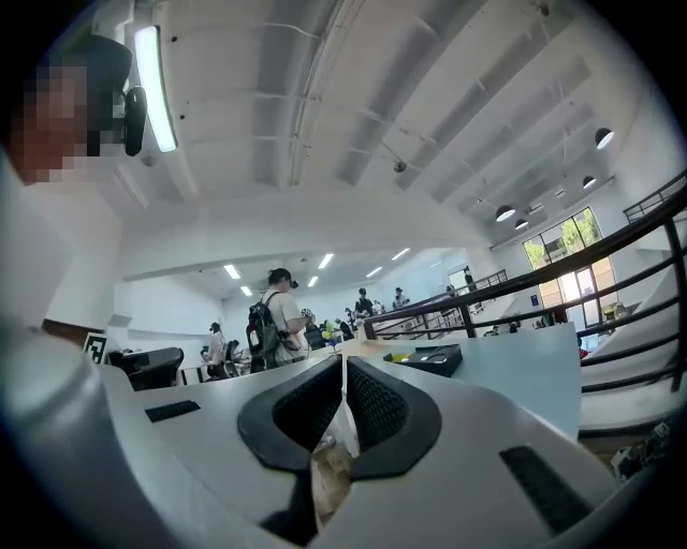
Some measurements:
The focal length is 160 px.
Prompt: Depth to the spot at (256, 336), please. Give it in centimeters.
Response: Roughly 121 cm.

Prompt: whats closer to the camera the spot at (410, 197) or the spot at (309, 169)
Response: The spot at (309, 169).

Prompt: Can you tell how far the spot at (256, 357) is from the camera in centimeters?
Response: Roughly 114 cm.

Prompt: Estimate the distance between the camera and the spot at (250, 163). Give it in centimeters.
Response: Roughly 189 cm.

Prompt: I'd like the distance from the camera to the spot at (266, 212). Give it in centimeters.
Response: Roughly 217 cm.

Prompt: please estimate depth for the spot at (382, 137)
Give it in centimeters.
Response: Roughly 200 cm.

